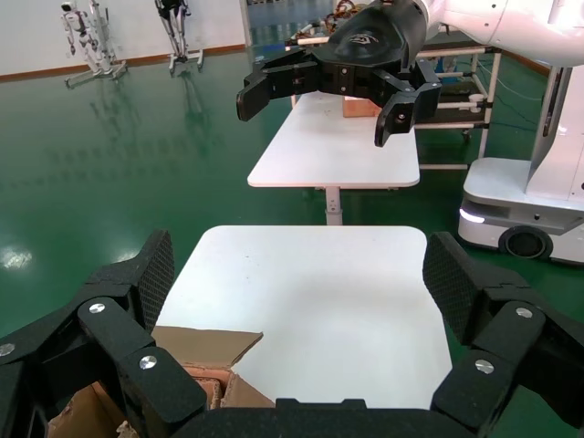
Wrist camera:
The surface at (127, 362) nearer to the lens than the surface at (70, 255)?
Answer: yes
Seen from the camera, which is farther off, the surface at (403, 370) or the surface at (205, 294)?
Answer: the surface at (205, 294)
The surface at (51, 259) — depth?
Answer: 1.78 metres
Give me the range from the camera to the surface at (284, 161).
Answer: 1.25 metres
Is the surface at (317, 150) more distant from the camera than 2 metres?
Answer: no
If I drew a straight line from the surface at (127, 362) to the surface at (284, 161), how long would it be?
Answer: 1.18 metres
